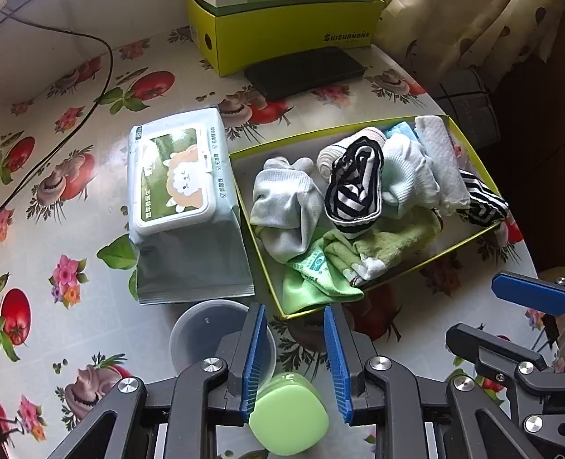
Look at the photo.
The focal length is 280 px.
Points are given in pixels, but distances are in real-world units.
As the crow flies, the spot at (94, 294) to the spot at (287, 260) is 7.6 inches.
As the crow flies, the spot at (364, 220) to the spot at (421, 33) is 16.9 inches.
As the crow flies, the spot at (437, 153) to the spot at (337, 39) is 10.4 inches.
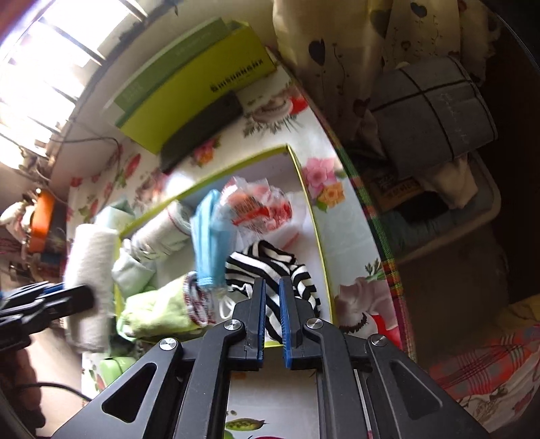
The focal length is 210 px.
As the crow flies, the spot at (229, 248) to the spot at (200, 104) is 10.6 inches.
As the crow flies, the spot at (297, 303) to the spot at (241, 60) is 13.0 inches.
As the crow flies, the spot at (208, 321) to the spot at (396, 134) is 17.2 inches.
